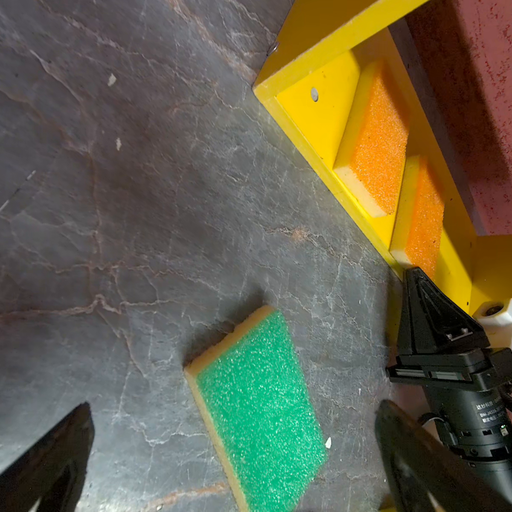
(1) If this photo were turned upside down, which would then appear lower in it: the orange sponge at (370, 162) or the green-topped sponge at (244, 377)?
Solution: the orange sponge
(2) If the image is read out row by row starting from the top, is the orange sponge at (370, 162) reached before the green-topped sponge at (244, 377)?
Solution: yes
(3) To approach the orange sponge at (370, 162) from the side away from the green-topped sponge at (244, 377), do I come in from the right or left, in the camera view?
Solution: right
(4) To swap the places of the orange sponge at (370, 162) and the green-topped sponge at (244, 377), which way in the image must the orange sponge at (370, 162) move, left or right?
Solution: left
